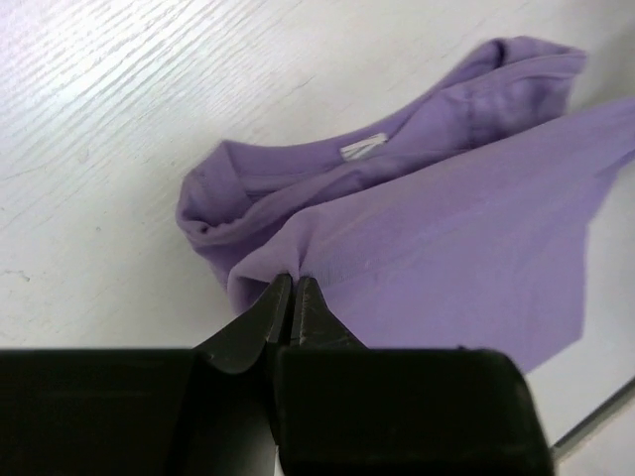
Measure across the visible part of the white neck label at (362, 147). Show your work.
Physical size ≈ 2.9 cm
Opposite edges: (341, 156), (387, 138)
Apparent size = √((387 - 341)² + (156 - 138)²) = 49 px
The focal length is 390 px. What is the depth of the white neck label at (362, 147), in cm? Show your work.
Depth = focal length · physical size / apparent size = 390 · 2.9 / 49 = 23.1 cm
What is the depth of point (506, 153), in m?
0.20
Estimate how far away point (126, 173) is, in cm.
19.1
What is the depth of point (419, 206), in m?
0.19
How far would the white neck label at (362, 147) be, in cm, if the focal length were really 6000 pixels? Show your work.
Depth = focal length · physical size / apparent size = 6000 · 2.9 / 49 = 355.1 cm
